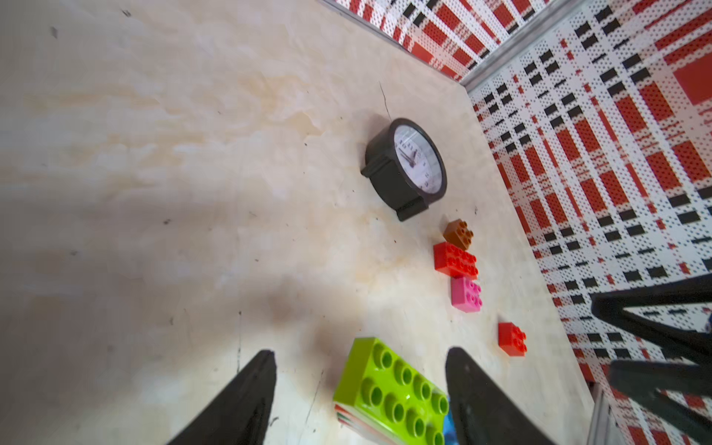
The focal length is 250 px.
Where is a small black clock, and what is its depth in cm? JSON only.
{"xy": [411, 150], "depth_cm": 31.4}
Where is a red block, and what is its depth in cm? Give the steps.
Position in the image: (456, 261)
Endpoints: (433, 252), (478, 272)
Apparent span = sqrt((478 - 433)^2 + (272 - 252)^2) = 49 px
Real span: about 6.5 cm
Distance = focal length * real span / apparent span = 250 * 6.5 / 49 = 33.2 cm
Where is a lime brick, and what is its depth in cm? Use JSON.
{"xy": [384, 390], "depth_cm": 12.6}
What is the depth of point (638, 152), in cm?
48.2
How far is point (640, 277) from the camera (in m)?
0.49
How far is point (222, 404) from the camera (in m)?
0.07
